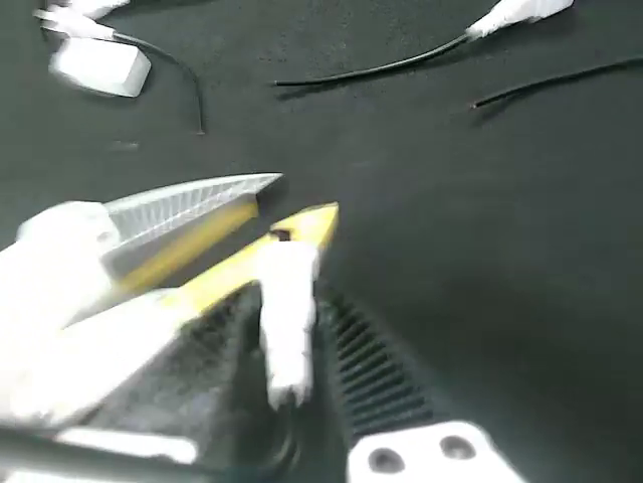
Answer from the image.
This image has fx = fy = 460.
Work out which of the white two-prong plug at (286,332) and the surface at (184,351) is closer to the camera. surface at (184,351)
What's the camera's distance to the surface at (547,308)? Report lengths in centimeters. 22.8
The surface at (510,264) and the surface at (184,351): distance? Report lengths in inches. 7.5
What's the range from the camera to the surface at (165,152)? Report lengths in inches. 11.4
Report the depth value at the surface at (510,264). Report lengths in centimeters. 23.6
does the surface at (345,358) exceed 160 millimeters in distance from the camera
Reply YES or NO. NO
